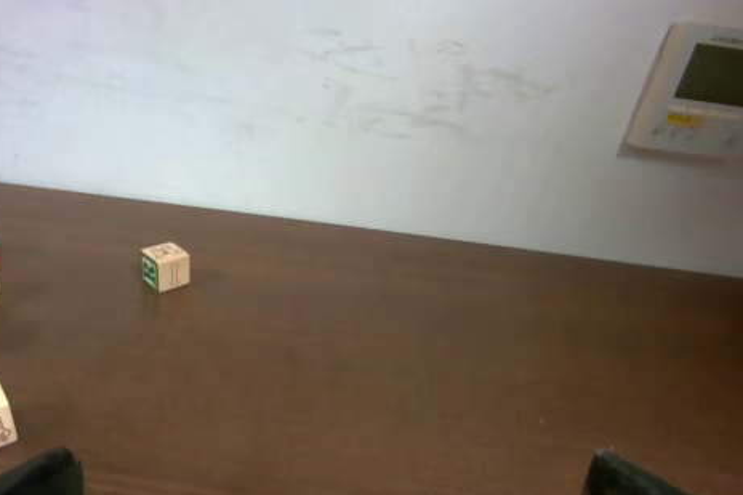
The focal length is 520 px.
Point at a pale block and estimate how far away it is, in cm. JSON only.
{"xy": [165, 258], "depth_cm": 44.0}
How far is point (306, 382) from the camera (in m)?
0.372
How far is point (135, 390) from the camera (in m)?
0.342
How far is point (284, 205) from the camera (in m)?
0.625
